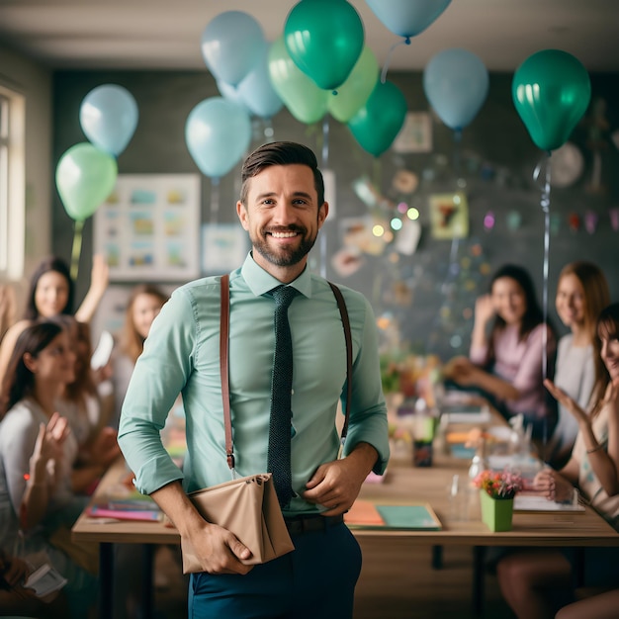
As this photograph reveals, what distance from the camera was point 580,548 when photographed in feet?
7.39

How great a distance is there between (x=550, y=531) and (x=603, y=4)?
8.80 ft

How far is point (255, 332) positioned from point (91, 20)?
3.03 m

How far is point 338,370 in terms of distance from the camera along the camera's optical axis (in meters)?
1.55

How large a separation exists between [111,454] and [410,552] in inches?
54.1

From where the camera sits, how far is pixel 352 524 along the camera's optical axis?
2.14 metres

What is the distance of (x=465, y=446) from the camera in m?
3.12

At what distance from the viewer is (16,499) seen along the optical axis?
2623mm

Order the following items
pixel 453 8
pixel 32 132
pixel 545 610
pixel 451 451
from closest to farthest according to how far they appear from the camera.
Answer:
pixel 545 610 → pixel 451 451 → pixel 453 8 → pixel 32 132

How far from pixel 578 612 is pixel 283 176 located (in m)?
1.51

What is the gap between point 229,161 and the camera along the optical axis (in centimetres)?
376

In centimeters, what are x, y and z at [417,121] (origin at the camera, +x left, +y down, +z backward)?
(-70, -123, -499)

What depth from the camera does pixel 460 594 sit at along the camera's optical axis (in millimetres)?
3018

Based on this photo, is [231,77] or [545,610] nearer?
[545,610]

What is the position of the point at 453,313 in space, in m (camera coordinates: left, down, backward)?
(-0.94, 0.03, -5.00)

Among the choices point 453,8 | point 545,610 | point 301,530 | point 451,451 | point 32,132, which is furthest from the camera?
point 32,132

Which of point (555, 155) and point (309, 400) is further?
point (555, 155)

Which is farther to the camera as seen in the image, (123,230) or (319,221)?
(123,230)

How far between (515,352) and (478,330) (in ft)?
2.51

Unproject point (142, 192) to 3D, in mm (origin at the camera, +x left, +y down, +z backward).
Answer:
(1086, -764, -5000)

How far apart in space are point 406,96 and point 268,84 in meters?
1.58

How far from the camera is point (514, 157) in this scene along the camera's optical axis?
500cm

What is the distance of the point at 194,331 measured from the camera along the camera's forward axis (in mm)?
1471
